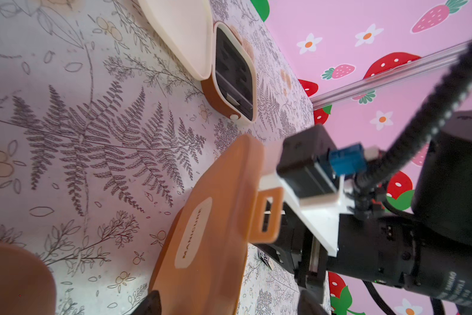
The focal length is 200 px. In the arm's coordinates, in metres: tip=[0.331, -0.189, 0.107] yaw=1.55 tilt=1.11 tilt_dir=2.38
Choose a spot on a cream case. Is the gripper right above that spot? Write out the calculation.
Cream case: pixel (232, 74)
Going straight down, the gripper lands at: (133, 278)
Offset right in the image ~ 0.097 m
Offset up in the image ~ 0.225 m
Image right, in the arm's axes = (cos(yaw), sin(yaw)) = (cos(1.55), sin(1.55)) = (0.021, 1.000)
Image up, in the arm's axes = (-sin(yaw), cos(yaw)) = (-1.000, 0.021)
Move = offset right * image right + offset up * image up = 0.097 * (0.021, 1.000) + 0.225 * (-1.000, 0.021) = (-0.223, 0.102) m
Goal = tip + move = (0.331, -0.189) + (-0.223, 0.102) = (0.108, -0.087) m
Length of the move = sqrt((-0.223)**2 + 0.102**2) = 0.245 m
Lined up (within 0.02 m)? 0.245 >= 0.02, so no
